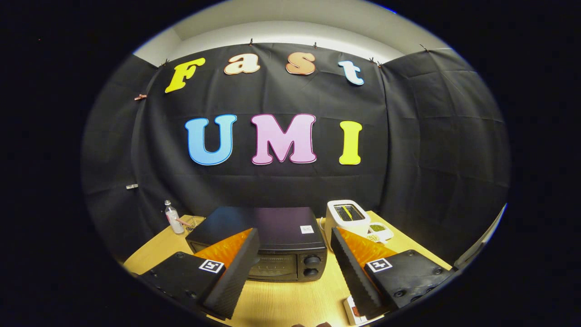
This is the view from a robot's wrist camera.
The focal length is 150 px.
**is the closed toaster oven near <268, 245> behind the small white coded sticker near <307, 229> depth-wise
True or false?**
False

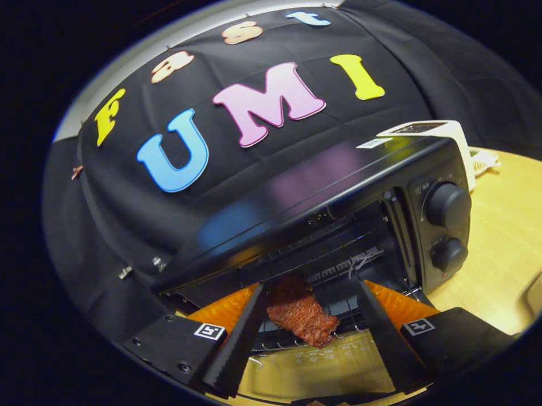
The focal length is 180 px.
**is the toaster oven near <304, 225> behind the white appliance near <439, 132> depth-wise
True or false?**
False

